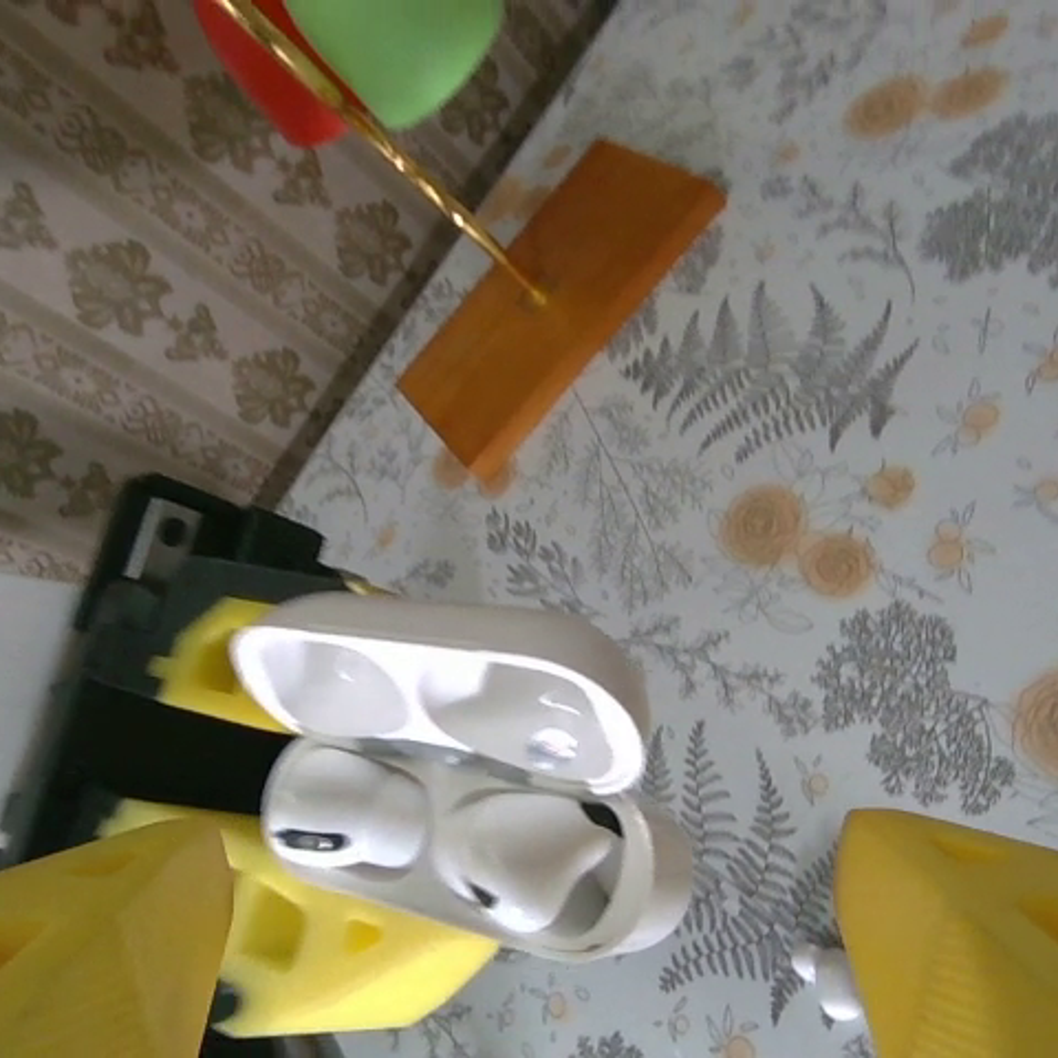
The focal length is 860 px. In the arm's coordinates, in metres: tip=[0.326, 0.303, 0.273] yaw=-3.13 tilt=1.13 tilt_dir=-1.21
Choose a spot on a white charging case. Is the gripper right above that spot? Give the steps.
White charging case: at (479, 699)
Spot straight below the gripper: (566, 866)
Gap right in the picture ≈ -0.005 m
Gap up in the picture ≈ 0.018 m
Picture right, in the arm's axes = (cos(yaw), sin(yaw)) = (cos(-3.13), sin(-3.13)) = (-1.000, -0.012)
Picture up, in the arm's axes = (-sin(yaw), cos(yaw)) = (0.012, -1.000)
Move = gap right × picture right + gap up × picture up = -0.005 × (-1.000, -0.012) + 0.018 × (0.012, -1.000) = (0.005, -0.018) m
Target = tip + move = (0.326, 0.303) + (0.005, -0.018) = (0.331, 0.285) m
Length of the move = √(0.005² + (-0.018)²) = 0.019 m
Lined up (within 0.02 m)? 0.019 < 0.02, so yes
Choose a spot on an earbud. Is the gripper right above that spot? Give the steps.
Earbud: at (347, 810)
Spot straight below the gripper: (566, 866)
Gap right in the picture ≈ -0.027 m
Gap up in the picture ≈ 0.008 m
Picture right, in the arm's axes = (cos(yaw), sin(yaw)) = (cos(-3.13), sin(-3.13)) = (-1.000, -0.012)
Picture up, in the arm's axes = (-sin(yaw), cos(yaw)) = (0.012, -1.000)
Move = gap right × picture right + gap up × picture up = -0.027 × (-1.000, -0.012) + 0.008 × (0.012, -1.000) = (0.027, -0.008) m
Target = tip + move = (0.326, 0.303) + (0.027, -0.008) = (0.353, 0.295) m
Length of the move = √(0.027² + (-0.008)²) = 0.028 m
Lined up (within 0.02 m)? 0.028 ≥ 0.02, so no
